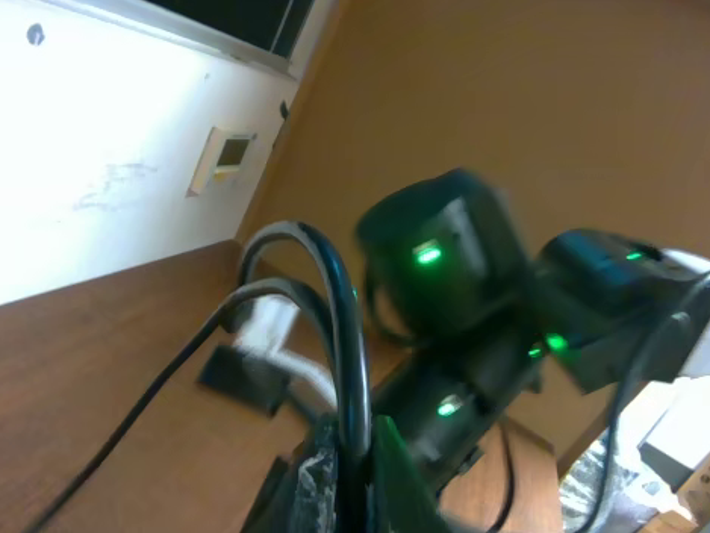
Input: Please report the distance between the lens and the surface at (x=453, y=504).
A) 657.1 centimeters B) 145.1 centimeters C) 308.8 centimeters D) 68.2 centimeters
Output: D)
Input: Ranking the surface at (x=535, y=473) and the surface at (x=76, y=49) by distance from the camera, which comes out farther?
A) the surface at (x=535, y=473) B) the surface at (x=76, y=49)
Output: A)
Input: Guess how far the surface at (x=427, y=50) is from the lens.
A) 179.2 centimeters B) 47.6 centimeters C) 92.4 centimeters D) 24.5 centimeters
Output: C)
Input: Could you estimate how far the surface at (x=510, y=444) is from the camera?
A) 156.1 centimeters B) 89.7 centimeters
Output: B)
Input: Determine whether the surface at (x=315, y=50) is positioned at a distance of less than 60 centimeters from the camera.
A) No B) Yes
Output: A)
